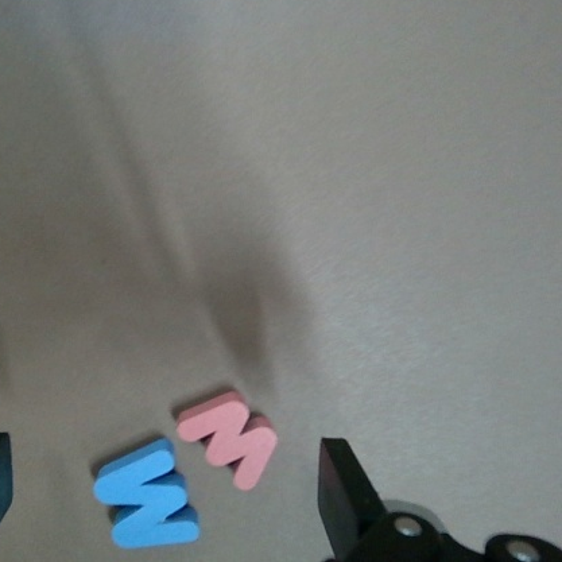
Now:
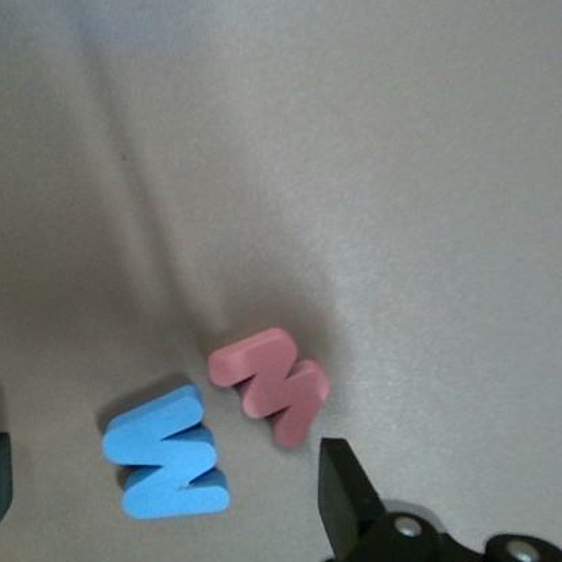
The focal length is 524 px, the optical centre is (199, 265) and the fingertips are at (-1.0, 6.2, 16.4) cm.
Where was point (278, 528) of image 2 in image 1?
[242, 554]
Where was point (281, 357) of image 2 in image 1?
[236, 417]
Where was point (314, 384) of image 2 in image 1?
[264, 437]
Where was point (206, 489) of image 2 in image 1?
[180, 523]
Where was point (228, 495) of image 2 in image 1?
[199, 527]
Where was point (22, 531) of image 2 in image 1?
[28, 556]
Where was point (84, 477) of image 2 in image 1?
[80, 514]
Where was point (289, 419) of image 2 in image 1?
[244, 467]
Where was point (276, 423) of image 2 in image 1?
[235, 470]
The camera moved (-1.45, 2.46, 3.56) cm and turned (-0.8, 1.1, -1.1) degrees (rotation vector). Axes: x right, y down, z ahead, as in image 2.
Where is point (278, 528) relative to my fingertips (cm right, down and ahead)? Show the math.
Same point in image 1: (242, 554)
Lens distortion: small
Without the rotation = (242, 554) rotated by (0.8, -1.1, 1.1) degrees = (226, 545)
Shift in x = 226 - 278 = -52 px
Pixels from centre = 226 - 199 = 27 px
Depth = (focal length * move right - pixels from centre * move ahead) / shift = (524 * (-1.45) - 27 * 3.56) / (-52) = (-759.8 - 96.12) / (-52) = -855.92 / (-52) = 16.5 cm
Right of the camera = (x - centre x) * depth / focal length = (278 - 199) * 16.5 / 524 = 2.5 cm
Down from the camera = (y - centre y) * depth / focal length = (528 - 265) * 16.5 / 524 = 8.3 cm
From the fingertips = (right, down, depth) - fingertips = (2.5, 8.3, 16.5) - (-1.0, 6.2, 16.4) = (3.5, 2.1, 0.1) cm
Between the fingers? no
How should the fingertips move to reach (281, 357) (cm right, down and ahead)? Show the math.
Same point in image 1: (236, 417)
Lens distortion: small
Without the rotation = (236, 417) rotated by (0.8, -1.1, 1.1) degrees = (223, 410)
Shift in x = 223 - 281 = -58 px
Pixels from centre = 223 - 199 = 24 px
Depth = (focal length * move right - pixels from centre * move ahead) / shift = (524 * (-1.45) - 24 * 3.56) / (-58) = (-759.8 - 85.44) / (-58) = -845.24 / (-58) = 14.6 cm
Right of the camera = (x - centre x) * depth / focal length = (281 - 199) * 14.6 / 524 = 2.3 cm
Down from the camera = (y - centre y) * depth / focal length = (357 - 265) * 14.6 / 524 = 2.6 cm
From the fingertips = (right, down, depth) - fingertips = (2.3, 2.6, 14.6) - (-1.0, 6.2, 16.4) = (3.3, -3.6, -1.8) cm
Between the fingers? no
